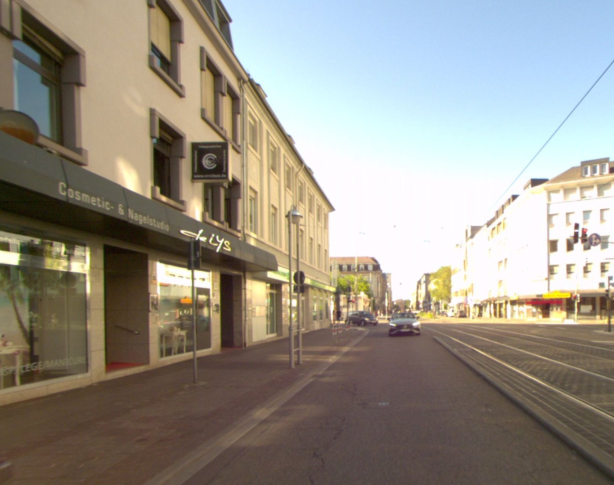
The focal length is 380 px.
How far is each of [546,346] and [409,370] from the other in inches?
317

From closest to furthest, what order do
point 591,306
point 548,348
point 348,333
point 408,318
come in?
point 548,348, point 408,318, point 348,333, point 591,306

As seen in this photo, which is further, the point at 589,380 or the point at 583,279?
the point at 583,279

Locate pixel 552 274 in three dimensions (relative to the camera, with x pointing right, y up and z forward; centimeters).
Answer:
(2925, -330, 4092)

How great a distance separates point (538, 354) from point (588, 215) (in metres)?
38.3

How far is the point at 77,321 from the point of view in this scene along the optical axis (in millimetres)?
8890

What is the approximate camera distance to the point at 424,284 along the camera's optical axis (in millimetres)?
55042

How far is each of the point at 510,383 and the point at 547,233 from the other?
1686 inches

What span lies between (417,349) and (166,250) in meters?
10.1

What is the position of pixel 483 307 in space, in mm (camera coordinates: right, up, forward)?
(34348, -12150, 68607)

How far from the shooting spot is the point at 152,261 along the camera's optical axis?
36.5 ft

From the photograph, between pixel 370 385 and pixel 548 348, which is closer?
pixel 370 385

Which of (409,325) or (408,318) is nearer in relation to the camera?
(409,325)

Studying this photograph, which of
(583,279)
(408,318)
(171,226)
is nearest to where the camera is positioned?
(171,226)

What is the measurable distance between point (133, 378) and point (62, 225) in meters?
3.72

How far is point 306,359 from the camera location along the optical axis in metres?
13.0

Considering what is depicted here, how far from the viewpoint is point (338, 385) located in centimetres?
847

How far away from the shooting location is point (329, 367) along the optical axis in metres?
11.4

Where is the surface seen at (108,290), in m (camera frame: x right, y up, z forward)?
(-4.83, -1.32, 10.97)

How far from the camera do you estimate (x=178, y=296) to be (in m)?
13.2

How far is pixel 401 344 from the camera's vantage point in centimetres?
1730

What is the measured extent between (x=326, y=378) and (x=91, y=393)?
4.89 meters

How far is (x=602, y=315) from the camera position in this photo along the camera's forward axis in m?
36.8
